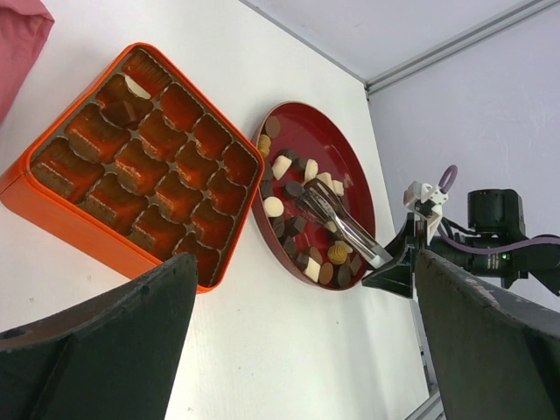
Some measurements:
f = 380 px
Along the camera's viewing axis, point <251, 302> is 17.8in out.
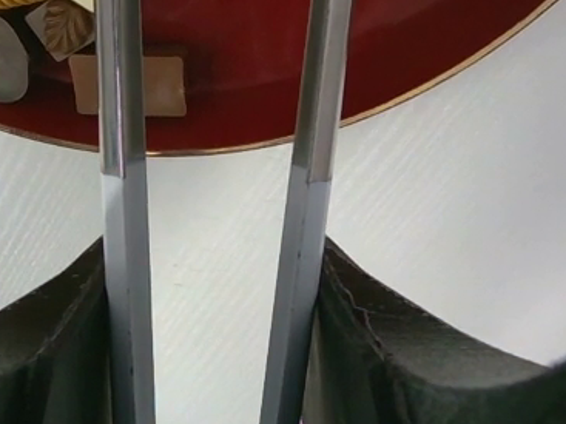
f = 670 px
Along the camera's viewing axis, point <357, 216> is 10.1in out.
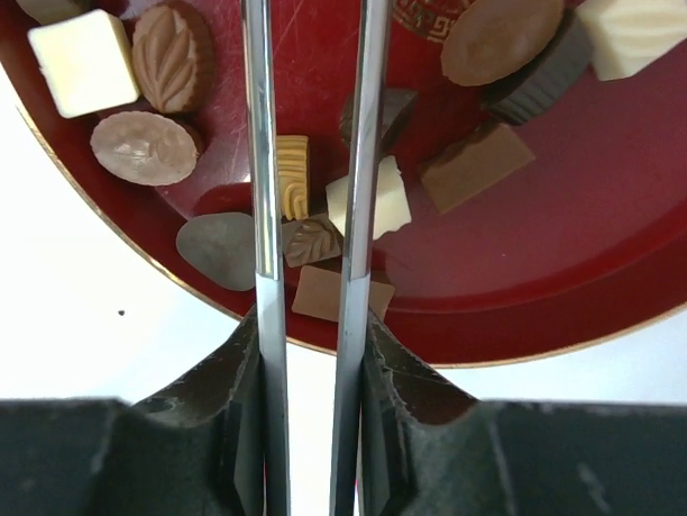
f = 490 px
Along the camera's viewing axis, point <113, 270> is 7.9in out.
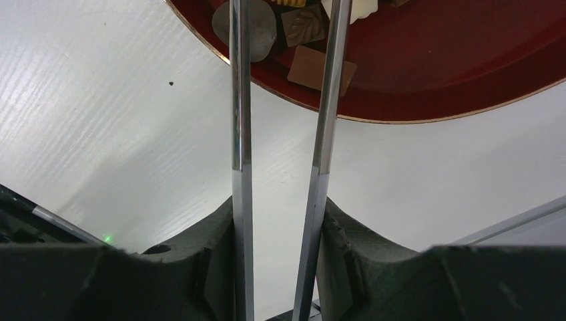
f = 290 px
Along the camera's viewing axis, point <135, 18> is 6.7in out.
